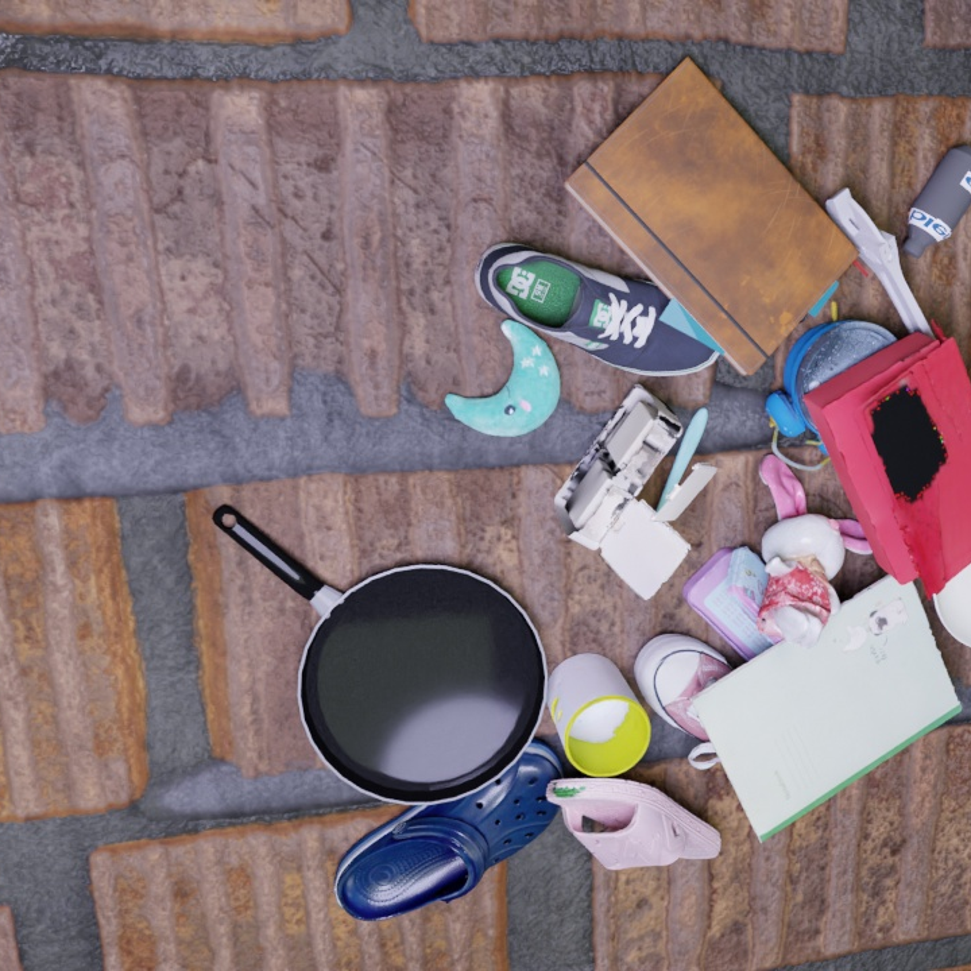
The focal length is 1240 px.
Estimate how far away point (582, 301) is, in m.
1.06
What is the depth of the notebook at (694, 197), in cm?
108.9
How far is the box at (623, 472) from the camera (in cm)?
109.3
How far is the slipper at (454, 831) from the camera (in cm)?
120.0
